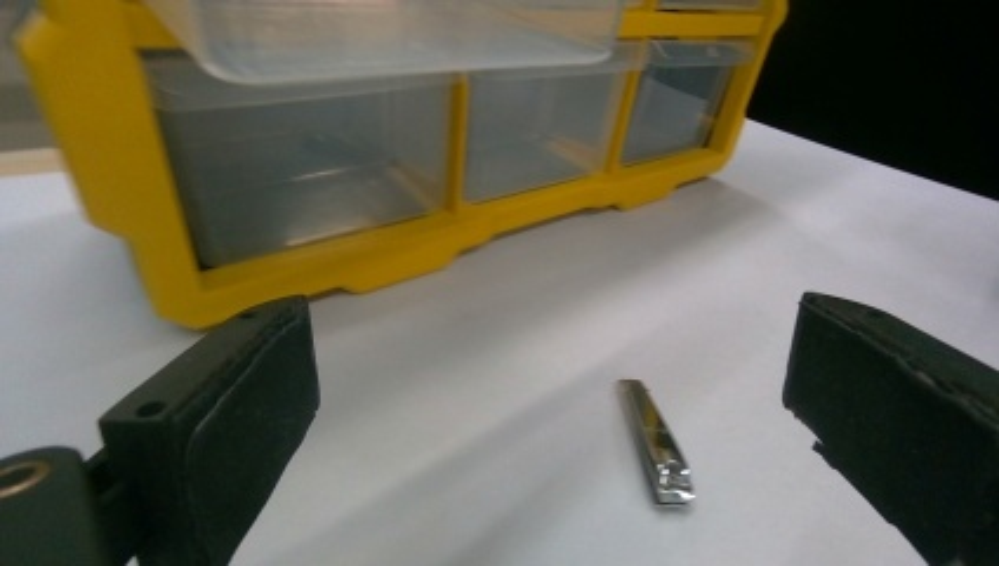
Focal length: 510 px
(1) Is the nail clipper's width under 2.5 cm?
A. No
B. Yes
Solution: B
